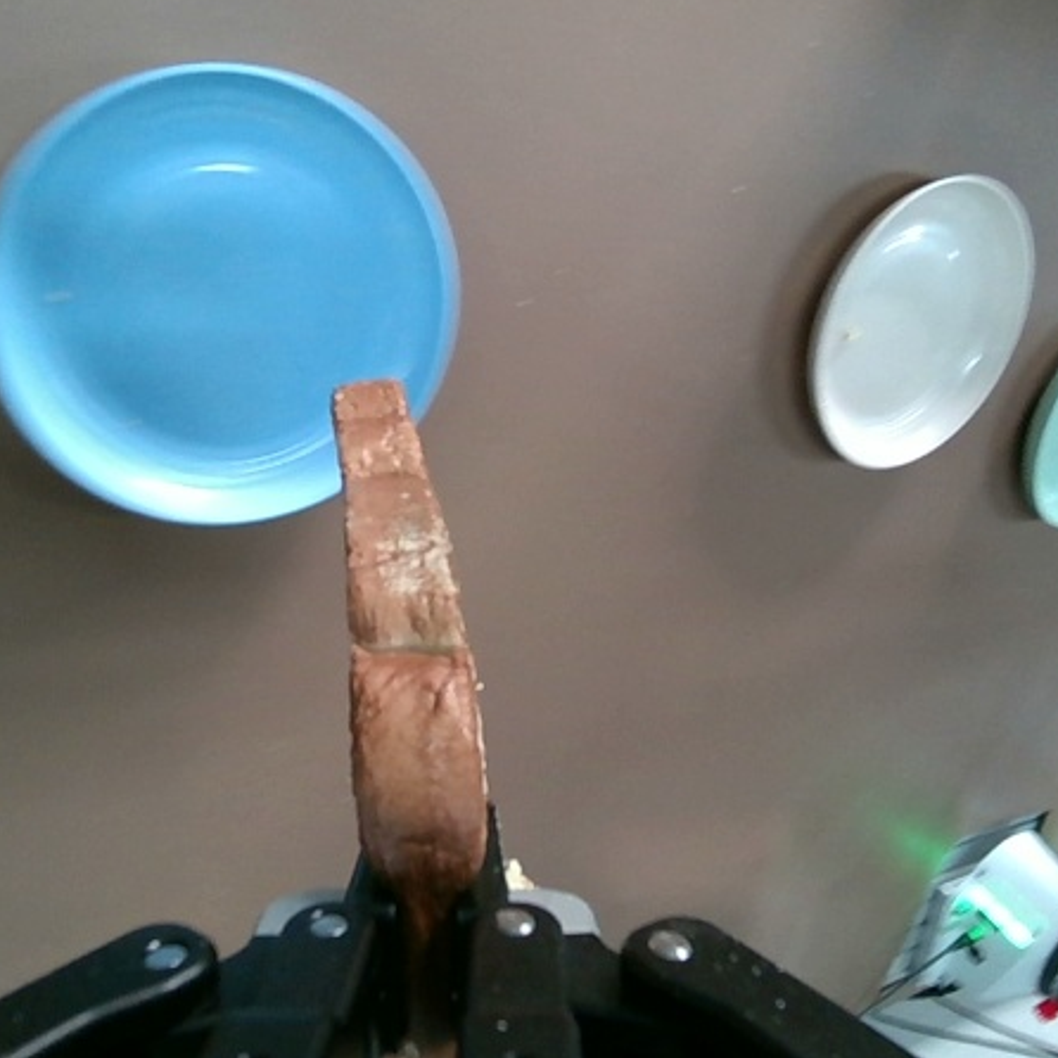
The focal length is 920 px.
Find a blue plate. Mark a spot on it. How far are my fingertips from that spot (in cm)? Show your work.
Where the fingertips would meet: at (437, 850), depth ≈ 16.4 cm
Blue plate: at (214, 245), depth ≈ 39.9 cm
Forward = object depth - fingertip depth = 39.9 - 16.4 = 23.5 cm
Right of the fingertips ≈ -11.2 cm
Down from the fingertips ≈ -17.5 cm
Straight-line distance = √(forward² + right² + down²) = √(23.5² + (-11.2)² + (-17.5)²) = 31.4 cm
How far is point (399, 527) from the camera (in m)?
0.153
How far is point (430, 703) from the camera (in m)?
0.121
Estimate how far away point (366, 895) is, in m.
0.127
